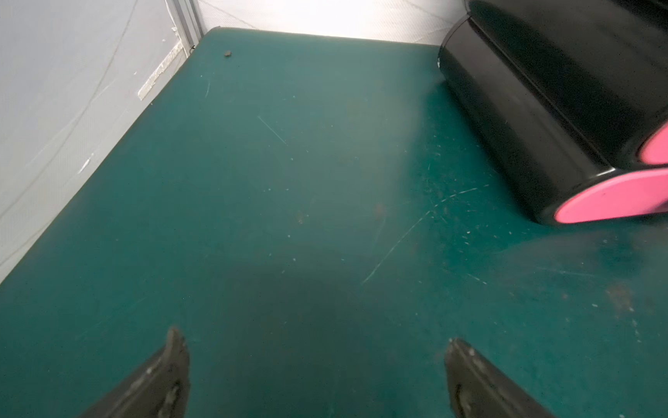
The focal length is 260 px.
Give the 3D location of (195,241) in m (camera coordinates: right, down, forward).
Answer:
(-0.101, 0.022, 0.182)

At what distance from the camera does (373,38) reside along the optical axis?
360 millimetres

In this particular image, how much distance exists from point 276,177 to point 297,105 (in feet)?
0.31

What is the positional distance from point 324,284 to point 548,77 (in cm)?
19.6

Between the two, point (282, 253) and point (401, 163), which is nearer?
point (282, 253)

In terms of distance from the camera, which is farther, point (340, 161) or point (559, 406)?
point (340, 161)

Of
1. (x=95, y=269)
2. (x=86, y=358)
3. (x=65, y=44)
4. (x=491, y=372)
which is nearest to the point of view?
(x=491, y=372)

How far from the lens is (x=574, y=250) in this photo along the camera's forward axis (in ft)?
0.62

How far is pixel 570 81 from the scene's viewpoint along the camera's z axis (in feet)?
0.55

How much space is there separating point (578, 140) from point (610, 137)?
0.02 metres

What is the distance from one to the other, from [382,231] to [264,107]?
0.570ft

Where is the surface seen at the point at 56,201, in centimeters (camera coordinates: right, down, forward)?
(-24.7, -0.7, 21.5)

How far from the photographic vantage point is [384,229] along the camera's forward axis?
0.19 m

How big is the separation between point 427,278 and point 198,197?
18.0 cm

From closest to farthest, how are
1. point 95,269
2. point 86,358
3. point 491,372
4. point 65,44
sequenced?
point 491,372, point 86,358, point 95,269, point 65,44

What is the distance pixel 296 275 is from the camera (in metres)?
0.17

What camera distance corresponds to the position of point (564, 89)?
0.560 feet

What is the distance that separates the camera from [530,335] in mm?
159

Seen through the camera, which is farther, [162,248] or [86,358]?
[162,248]

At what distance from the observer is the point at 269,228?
0.621 ft

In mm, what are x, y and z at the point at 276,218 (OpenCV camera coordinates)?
(-44, 7, 194)

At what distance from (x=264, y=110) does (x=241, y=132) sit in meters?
0.04

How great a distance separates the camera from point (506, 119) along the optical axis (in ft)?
0.70
